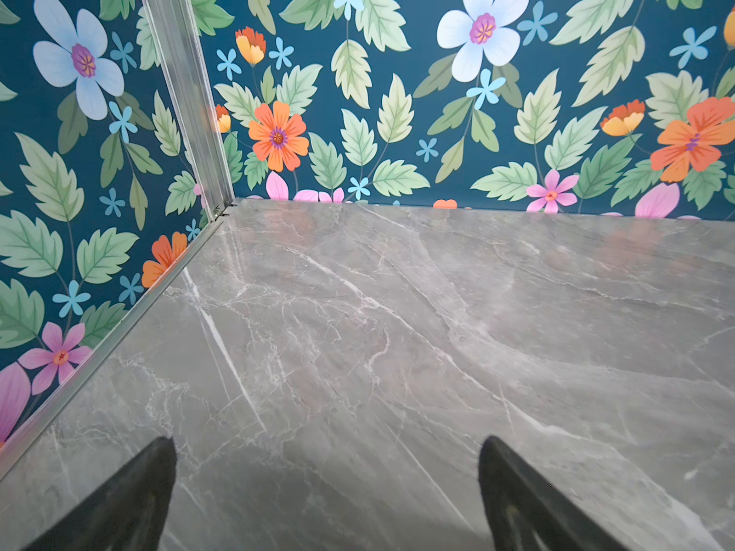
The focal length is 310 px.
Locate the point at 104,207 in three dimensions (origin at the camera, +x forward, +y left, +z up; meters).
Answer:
(0.275, 0.258, 0.062)

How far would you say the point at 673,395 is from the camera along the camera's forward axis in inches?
9.03

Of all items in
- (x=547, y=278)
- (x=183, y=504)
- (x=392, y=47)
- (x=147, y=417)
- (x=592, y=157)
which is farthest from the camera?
(x=592, y=157)

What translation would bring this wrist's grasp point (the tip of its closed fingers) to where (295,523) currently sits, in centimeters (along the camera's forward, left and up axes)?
(6.5, 2.7, -7.1)

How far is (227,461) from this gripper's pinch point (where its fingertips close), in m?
0.12

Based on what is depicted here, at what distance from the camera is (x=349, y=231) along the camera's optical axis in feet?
1.27

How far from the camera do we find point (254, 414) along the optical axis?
201 mm

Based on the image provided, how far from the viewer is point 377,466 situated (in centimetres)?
18.2

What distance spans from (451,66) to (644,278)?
0.28m

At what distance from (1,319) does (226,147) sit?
0.32 m

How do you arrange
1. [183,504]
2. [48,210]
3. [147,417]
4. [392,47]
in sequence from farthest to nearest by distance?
[392,47] → [48,210] → [147,417] → [183,504]

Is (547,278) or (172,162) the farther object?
(172,162)

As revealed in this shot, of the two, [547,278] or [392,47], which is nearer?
[547,278]

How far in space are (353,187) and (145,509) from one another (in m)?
0.41

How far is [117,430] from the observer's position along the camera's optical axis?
0.19 m

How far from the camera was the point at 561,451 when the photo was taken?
7.73 inches

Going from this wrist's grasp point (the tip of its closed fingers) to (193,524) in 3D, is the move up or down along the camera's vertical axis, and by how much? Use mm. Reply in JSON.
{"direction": "down", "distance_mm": 73}

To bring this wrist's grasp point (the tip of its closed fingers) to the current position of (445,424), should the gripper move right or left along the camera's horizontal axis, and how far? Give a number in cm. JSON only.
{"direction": "right", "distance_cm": 6.0}

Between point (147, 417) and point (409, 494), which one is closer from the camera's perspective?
point (409, 494)

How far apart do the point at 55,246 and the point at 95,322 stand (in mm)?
74

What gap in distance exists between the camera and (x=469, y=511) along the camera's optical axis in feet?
0.56

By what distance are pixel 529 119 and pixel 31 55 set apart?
48.0 cm

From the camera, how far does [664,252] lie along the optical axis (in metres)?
0.36

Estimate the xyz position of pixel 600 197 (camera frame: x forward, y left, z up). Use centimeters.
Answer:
(42.8, -29.2, 9.3)

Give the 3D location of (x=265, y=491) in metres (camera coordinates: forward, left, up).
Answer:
(0.168, 0.058, -0.114)

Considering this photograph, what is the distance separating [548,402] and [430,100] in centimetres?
32.2

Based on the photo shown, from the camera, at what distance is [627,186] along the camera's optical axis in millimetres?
419
